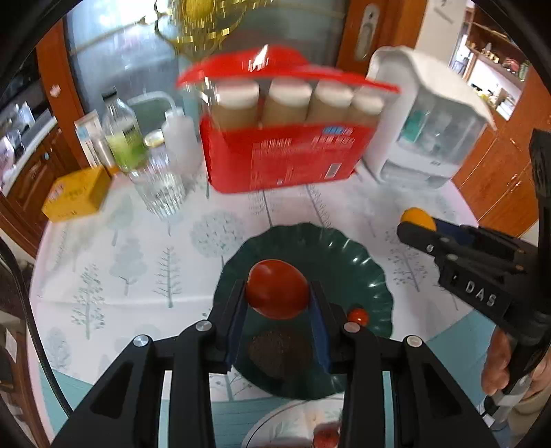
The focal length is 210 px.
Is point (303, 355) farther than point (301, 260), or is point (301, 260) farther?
point (301, 260)

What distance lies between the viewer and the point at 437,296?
0.950ft

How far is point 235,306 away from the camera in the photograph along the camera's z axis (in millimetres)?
96

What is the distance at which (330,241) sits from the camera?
0.309m

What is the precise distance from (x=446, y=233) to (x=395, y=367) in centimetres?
13.3

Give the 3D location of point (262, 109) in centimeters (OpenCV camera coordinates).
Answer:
(-1.6, -16.1, 24.1)

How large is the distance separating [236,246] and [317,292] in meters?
0.221

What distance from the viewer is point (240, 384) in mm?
212

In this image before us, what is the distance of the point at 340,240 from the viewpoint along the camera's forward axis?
30.8cm

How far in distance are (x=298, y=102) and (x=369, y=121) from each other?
12.7cm

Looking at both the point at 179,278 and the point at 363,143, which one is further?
the point at 363,143

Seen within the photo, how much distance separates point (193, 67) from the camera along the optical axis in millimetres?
184

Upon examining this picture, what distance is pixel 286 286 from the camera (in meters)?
0.109

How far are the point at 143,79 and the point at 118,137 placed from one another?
6.07 inches

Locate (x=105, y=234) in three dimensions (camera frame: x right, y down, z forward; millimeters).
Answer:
(-310, 2, 298)

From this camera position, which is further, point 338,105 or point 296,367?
point 338,105

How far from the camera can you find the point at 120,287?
256mm

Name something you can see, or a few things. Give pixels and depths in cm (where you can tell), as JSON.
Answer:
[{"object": "dark green scalloped plate", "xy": [364, 261], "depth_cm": 29.5}, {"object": "drinking glass", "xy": [161, 182]}, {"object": "small red fruit", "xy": [358, 316], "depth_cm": 24.5}, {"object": "yellow box", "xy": [75, 194]}, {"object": "red tomato", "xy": [277, 289], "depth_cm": 10.8}, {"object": "orange", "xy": [418, 216], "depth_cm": 14.7}]
